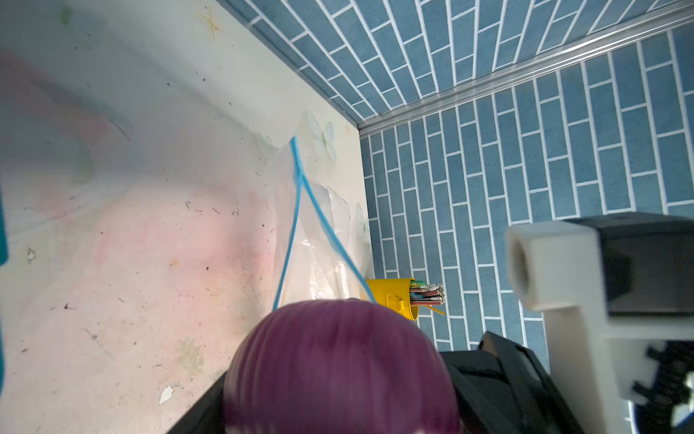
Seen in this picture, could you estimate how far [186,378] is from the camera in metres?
0.225

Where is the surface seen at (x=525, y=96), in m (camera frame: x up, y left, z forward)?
(0.307, -0.440, 0.569)

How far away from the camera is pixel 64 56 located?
178 mm

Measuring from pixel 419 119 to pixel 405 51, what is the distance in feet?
0.778

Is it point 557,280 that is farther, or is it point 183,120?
point 183,120

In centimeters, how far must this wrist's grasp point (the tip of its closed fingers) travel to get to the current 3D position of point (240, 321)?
22.3

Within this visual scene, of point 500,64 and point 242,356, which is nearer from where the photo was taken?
point 242,356

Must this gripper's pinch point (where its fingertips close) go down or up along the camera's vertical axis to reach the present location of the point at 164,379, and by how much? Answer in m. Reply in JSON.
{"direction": "down", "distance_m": 0.063}

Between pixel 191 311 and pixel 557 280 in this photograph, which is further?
pixel 191 311

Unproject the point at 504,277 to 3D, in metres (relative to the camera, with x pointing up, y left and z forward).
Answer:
(-0.093, -0.413, 0.602)

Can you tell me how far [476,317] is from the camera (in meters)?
0.634

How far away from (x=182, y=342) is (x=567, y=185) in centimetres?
75.2

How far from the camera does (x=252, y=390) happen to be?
2.46 inches

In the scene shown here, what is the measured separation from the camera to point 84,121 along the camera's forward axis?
0.184 metres

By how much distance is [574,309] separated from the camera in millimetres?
74

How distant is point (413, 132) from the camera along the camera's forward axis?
2.279ft

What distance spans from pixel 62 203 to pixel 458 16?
563 millimetres

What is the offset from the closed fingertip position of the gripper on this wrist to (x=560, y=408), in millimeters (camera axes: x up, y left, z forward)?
(-15, -93, 6)

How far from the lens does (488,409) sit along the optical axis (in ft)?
0.233

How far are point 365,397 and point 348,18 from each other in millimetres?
486

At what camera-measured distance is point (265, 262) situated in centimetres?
32.7

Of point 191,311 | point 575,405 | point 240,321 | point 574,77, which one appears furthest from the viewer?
point 574,77

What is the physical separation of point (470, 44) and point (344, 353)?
0.617 metres

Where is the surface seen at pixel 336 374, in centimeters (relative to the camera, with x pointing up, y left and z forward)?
(-3.2, 0.0, 6.0)

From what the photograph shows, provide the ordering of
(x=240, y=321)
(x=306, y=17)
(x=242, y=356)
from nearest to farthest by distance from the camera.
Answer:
(x=242, y=356)
(x=240, y=321)
(x=306, y=17)

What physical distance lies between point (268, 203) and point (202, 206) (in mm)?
97

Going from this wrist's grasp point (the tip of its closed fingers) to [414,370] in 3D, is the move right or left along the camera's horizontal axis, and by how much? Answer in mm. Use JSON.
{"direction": "right", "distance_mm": 21}
